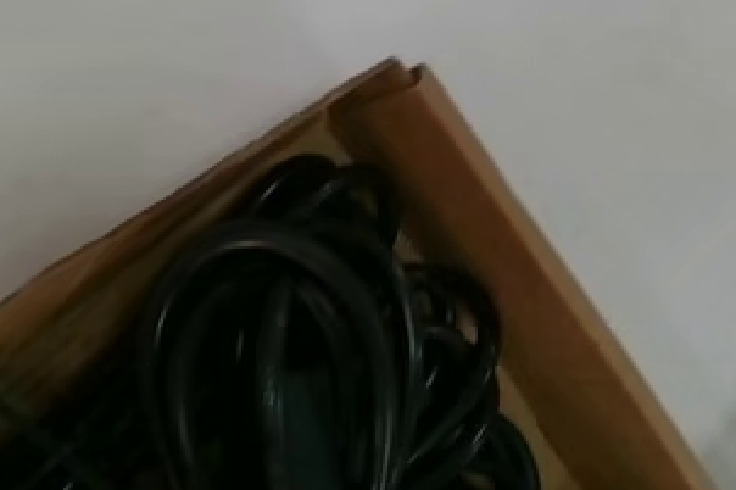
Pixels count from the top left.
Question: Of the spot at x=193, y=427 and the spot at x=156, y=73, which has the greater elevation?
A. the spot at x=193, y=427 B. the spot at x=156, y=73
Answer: A

